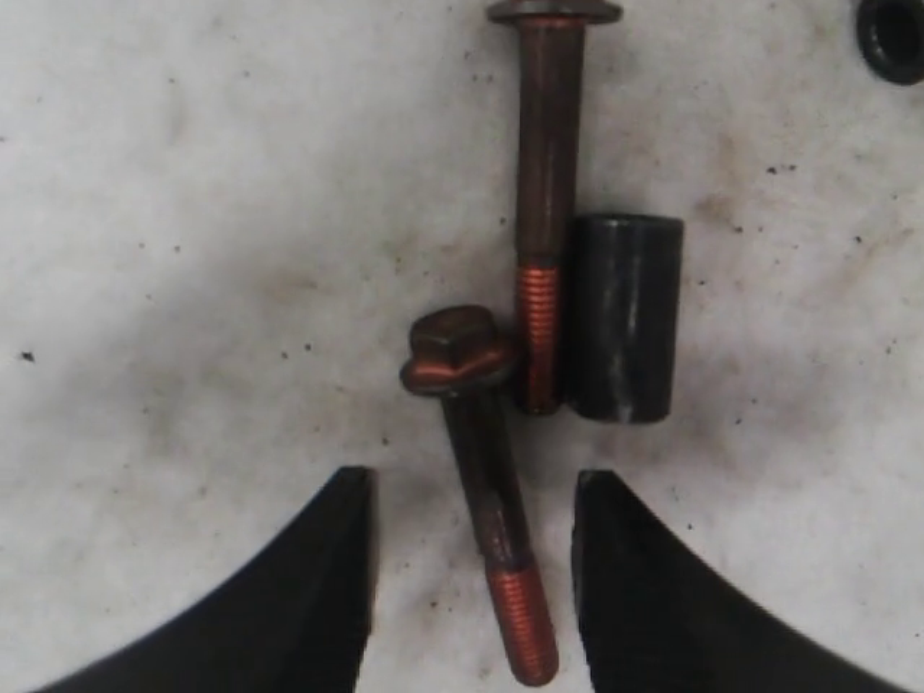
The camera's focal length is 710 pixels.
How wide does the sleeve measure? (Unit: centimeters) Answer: 1.8cm
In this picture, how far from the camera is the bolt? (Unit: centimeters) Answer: 12.5cm
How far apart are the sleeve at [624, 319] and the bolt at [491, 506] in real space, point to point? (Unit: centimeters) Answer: 4.0cm
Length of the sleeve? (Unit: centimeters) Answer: 3.4cm
